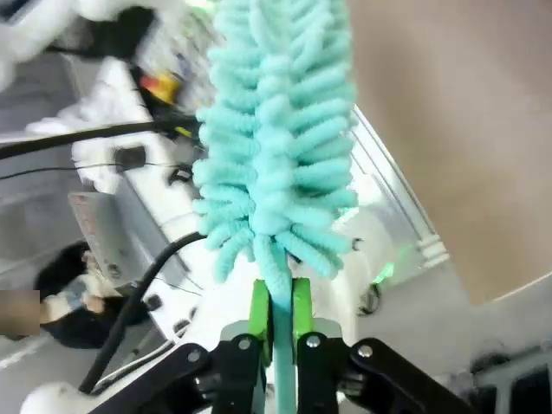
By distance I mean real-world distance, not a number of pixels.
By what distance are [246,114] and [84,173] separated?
1359 mm

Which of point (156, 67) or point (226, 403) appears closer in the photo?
point (226, 403)

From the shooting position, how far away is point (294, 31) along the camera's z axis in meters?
0.119

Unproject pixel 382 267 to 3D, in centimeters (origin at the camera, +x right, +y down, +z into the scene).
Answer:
(21.6, 12.1, 60.1)

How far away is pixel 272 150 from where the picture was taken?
0.112 meters

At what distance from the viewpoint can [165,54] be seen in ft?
2.917

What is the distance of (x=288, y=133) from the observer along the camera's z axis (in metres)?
0.114

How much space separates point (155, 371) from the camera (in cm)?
8.1

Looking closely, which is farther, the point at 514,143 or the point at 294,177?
the point at 514,143

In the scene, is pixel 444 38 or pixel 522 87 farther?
pixel 444 38

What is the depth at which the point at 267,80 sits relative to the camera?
0.372 ft

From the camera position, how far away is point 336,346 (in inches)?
3.83

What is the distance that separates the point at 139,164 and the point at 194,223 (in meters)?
0.249

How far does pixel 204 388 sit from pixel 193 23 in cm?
88.6

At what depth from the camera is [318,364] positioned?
0.087m

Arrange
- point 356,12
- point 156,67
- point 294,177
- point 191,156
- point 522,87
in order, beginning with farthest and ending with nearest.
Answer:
point 156,67 > point 191,156 > point 356,12 > point 522,87 > point 294,177

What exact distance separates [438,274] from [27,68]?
4.322m

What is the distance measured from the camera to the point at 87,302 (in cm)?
135.0

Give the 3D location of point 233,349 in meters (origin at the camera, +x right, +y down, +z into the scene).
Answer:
(-0.014, 0.046, 0.094)

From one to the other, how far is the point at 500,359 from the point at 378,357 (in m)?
1.711

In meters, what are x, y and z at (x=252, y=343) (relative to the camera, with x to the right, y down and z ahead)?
(-0.008, 0.045, 0.097)

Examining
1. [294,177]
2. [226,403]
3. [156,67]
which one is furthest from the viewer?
[156,67]

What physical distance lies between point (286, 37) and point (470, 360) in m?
1.758
